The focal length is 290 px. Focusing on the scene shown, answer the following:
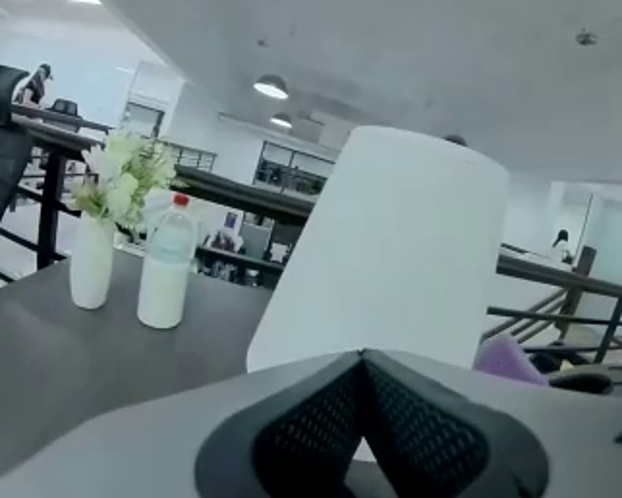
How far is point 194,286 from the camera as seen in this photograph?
73.6 centimetres

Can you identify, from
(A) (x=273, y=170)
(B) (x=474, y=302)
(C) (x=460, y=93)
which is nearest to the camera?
(B) (x=474, y=302)

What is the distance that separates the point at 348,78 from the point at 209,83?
2662mm

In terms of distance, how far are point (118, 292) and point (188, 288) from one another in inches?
6.56

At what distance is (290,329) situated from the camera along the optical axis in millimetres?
168

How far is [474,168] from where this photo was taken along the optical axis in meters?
0.135

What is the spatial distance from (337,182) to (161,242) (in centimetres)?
42.9

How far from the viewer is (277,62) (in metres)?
4.745

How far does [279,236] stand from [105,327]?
8058mm

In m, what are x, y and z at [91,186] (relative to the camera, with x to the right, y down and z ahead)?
(-0.355, -0.088, 0.420)

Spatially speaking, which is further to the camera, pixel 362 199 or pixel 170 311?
pixel 170 311

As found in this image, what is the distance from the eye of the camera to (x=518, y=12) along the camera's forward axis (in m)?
1.894

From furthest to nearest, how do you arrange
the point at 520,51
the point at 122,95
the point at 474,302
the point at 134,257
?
the point at 122,95 → the point at 520,51 → the point at 134,257 → the point at 474,302

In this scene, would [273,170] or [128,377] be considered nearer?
[128,377]

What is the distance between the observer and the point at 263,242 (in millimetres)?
8453

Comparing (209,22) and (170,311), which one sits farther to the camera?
(209,22)

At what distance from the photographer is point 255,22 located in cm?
361.3

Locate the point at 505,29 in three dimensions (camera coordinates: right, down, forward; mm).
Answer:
(2104, -2422, 2222)

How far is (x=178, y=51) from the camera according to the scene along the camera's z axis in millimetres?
3424

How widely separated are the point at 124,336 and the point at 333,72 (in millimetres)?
5288

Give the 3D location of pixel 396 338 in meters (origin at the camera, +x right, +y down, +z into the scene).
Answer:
(0.042, 0.047, 0.143)

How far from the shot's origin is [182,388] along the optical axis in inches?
16.06

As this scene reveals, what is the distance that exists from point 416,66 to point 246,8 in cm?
265.6
